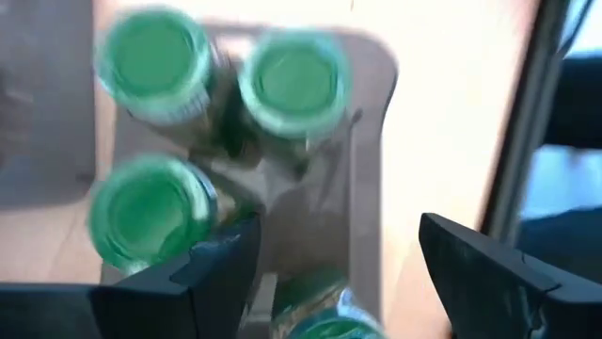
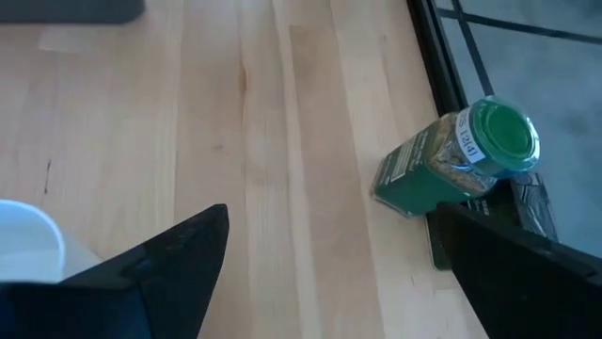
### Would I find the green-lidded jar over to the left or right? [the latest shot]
right

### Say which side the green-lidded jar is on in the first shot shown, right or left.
left

